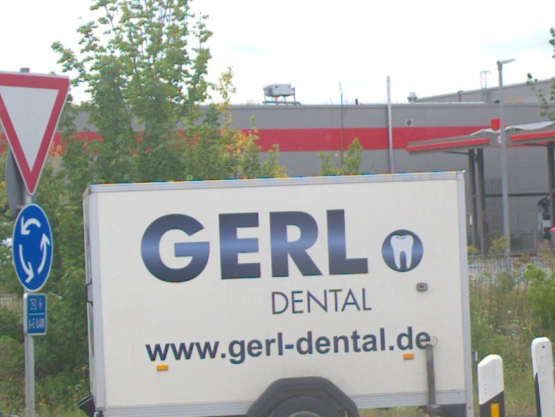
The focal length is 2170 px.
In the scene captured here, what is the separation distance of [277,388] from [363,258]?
3.50ft

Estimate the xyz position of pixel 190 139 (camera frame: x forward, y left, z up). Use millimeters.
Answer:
(30943, 1236, 968)

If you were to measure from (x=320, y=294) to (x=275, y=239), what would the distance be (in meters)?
0.49

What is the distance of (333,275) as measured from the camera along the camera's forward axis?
49.0 ft

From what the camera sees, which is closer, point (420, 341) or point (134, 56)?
point (420, 341)

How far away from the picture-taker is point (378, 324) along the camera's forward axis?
49.0ft

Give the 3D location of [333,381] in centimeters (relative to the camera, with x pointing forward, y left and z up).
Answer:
(1476, -38, -117)

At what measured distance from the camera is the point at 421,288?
1499cm

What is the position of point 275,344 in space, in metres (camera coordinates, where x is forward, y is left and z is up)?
(14.86, 0.01, -0.92)

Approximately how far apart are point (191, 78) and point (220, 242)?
18.6 meters

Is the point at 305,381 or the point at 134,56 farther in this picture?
the point at 134,56

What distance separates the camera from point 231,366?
1484 cm

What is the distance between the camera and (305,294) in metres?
14.9

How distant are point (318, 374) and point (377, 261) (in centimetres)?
87

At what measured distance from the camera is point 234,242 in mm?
14847

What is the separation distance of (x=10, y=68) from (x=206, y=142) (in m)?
12.4

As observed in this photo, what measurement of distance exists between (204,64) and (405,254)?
1867cm

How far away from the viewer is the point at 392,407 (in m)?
14.9

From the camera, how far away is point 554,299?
32.3m

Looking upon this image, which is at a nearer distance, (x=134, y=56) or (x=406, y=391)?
(x=406, y=391)

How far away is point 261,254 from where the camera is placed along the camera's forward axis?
48.9ft
